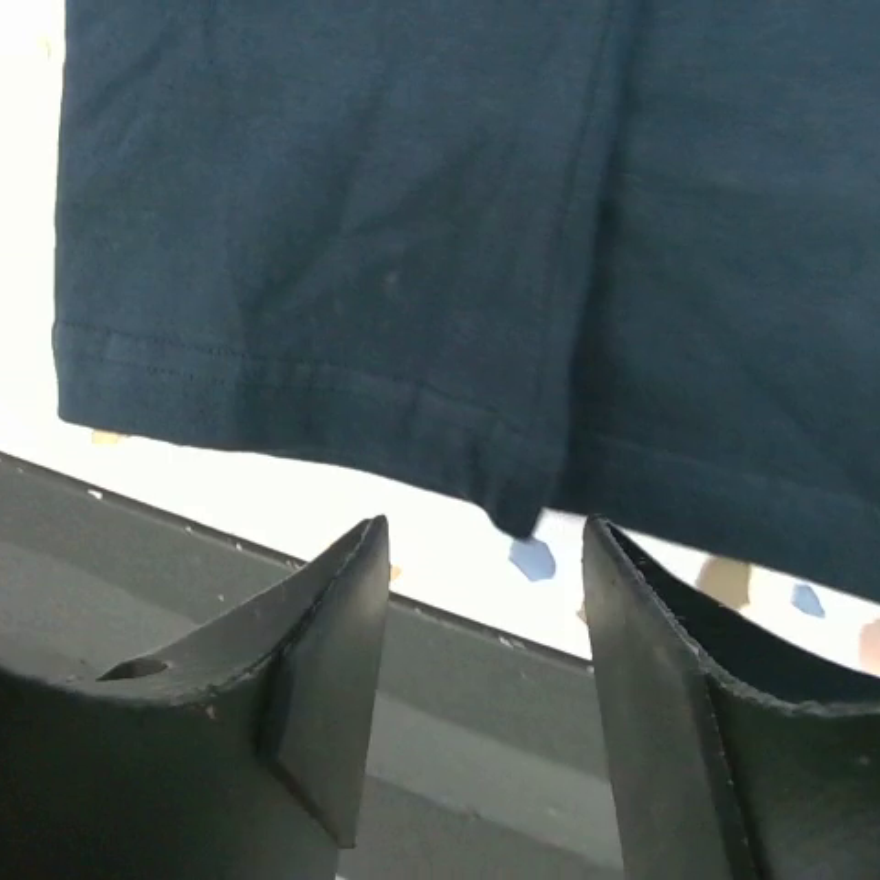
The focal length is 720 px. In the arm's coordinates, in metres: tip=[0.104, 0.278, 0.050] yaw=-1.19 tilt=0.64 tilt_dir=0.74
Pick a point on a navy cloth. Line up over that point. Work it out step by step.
Navy cloth: pixel (703, 274)
Going straight down, the gripper lands at: (517, 489)
Gap right in the image ≈ 0.039 m
Gap up in the image ≈ 0.052 m
Image right, in the arm's axes = (cos(yaw), sin(yaw)) = (cos(-1.19), sin(-1.19)) = (0.372, -0.928)
Image up, in the arm's axes = (-sin(yaw), cos(yaw)) = (0.928, 0.372)
Move = gap right × image right + gap up × image up = 0.039 × (0.372, -0.928) + 0.052 × (0.928, 0.372) = (0.063, -0.017) m
New position = tip + move = (0.104, 0.278) + (0.063, -0.017) = (0.167, 0.261) m
Distance to move = √(0.063² + (-0.017)²) = 0.065 m
Lined up before the move (within 0.02 m)? 0.065 ≥ 0.02, so no
